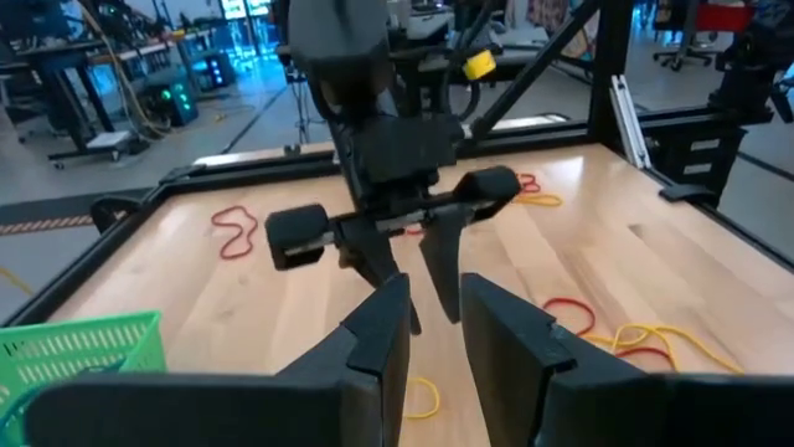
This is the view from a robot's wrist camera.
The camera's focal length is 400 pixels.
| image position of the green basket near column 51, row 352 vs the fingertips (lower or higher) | lower |
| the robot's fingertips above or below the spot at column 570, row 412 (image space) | above |
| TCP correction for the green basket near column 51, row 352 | left 29.5 centimeters and down 15.1 centimeters |
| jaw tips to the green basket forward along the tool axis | 17.3 centimeters |
